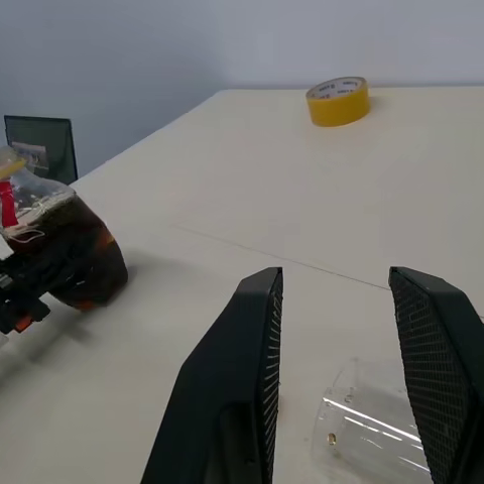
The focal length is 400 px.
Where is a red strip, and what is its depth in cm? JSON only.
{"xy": [3, 187], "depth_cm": 29.1}
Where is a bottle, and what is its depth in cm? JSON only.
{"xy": [36, 209], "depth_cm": 30.5}
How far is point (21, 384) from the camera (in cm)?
30.9
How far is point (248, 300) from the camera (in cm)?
7.6
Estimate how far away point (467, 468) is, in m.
0.064
